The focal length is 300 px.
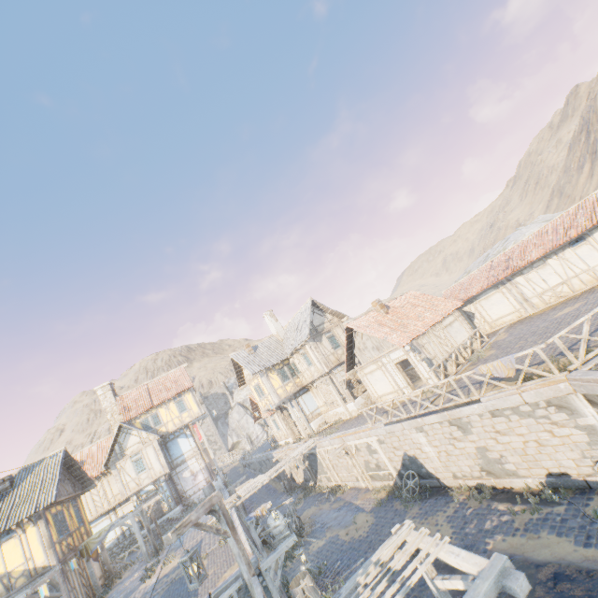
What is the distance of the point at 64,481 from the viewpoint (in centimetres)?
1967

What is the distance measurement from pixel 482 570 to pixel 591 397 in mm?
6505

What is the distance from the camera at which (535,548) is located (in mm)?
8625

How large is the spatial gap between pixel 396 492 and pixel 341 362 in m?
10.6

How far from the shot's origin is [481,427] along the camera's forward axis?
11.7 metres

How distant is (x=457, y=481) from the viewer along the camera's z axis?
43.5 ft

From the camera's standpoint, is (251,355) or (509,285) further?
(251,355)

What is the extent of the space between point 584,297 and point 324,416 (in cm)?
2012

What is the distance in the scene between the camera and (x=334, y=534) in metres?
15.8

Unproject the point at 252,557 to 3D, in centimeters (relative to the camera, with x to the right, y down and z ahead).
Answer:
(-162, 907, 1049)

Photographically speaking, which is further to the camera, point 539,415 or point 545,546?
point 539,415

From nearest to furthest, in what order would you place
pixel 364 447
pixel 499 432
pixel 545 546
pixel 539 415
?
1. pixel 545 546
2. pixel 539 415
3. pixel 499 432
4. pixel 364 447

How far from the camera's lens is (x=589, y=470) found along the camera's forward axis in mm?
9352

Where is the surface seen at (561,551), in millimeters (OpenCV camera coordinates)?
(7108, 6855, 8109)

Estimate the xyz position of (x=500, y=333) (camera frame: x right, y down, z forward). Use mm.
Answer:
(13721, 2324, 20375)

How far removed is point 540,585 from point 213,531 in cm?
840

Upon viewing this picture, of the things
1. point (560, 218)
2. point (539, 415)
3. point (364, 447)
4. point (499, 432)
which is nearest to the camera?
point (539, 415)

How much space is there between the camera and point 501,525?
33.0ft

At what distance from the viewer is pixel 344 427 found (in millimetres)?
21812

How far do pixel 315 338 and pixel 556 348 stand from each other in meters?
15.9

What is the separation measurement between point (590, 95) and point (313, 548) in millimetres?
89954

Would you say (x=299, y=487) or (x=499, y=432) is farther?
(x=299, y=487)

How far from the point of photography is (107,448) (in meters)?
28.7
